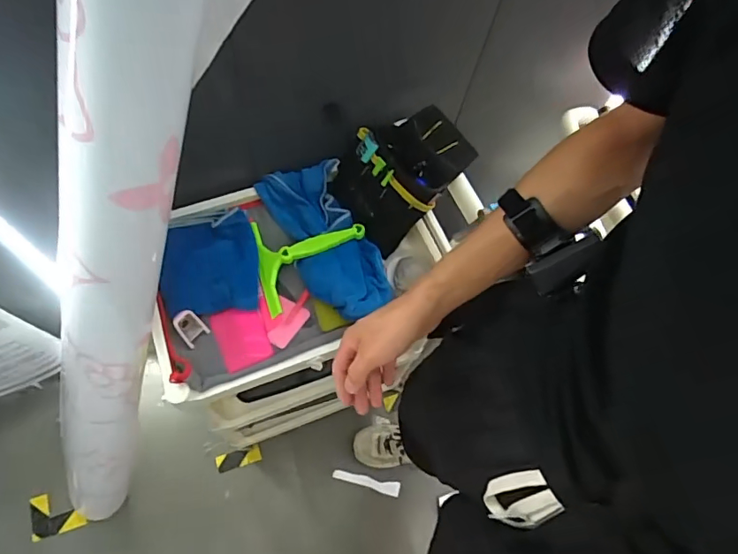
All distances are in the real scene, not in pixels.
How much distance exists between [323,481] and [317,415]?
0.18 metres

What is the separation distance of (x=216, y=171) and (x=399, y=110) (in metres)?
0.35

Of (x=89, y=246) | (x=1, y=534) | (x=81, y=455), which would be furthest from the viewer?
(x=1, y=534)

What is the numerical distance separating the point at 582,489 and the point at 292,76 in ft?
2.05

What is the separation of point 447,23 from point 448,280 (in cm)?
45.8

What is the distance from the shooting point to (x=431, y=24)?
0.72 metres

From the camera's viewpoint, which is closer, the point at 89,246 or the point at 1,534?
the point at 89,246

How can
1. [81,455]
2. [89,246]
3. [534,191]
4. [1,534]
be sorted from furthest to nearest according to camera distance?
[1,534], [81,455], [89,246], [534,191]

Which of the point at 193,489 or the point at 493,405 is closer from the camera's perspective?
the point at 493,405

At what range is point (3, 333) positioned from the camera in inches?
37.56

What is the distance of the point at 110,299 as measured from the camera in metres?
0.71

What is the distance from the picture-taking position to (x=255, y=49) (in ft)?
2.10

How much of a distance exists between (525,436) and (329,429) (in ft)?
3.18

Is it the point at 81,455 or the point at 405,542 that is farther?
the point at 405,542

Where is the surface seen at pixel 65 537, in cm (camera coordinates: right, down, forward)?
(-75.3, 64.3, 121.7)

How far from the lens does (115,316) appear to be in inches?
28.25

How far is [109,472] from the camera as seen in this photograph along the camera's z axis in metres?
1.01

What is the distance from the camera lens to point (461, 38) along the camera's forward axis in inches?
30.83

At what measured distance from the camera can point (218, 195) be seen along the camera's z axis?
0.84 meters

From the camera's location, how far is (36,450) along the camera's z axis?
1.24m

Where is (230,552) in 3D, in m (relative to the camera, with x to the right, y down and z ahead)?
(-0.348, 0.680, 1.255)

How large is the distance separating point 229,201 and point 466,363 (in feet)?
1.70

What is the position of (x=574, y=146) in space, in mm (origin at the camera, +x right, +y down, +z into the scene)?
(185, -120, 458)
